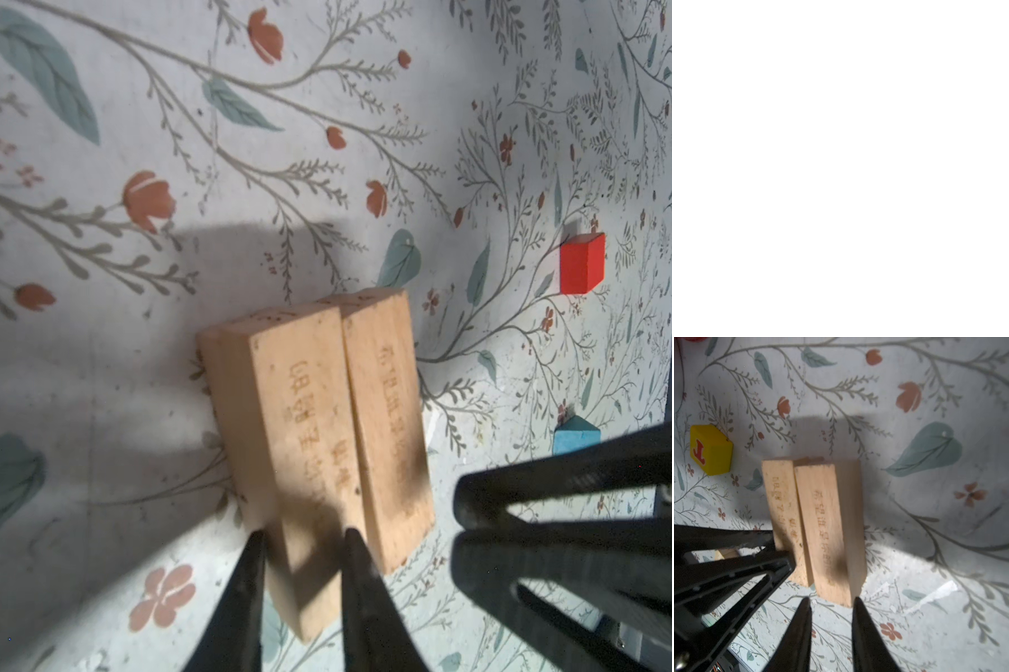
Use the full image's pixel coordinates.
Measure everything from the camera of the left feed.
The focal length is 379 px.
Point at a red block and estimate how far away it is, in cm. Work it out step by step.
Pixel: (582, 263)
Edges: (559, 263), (605, 263)
Apparent size = 605 − 559 = 46 px
Actual size ≈ 2.9 cm
Depth = focal length × actual size ÷ apparent size = 379 × 2.9 ÷ 46 = 23.9 cm
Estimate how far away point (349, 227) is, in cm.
12.6
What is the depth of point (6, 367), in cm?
7.4
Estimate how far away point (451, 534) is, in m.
0.19
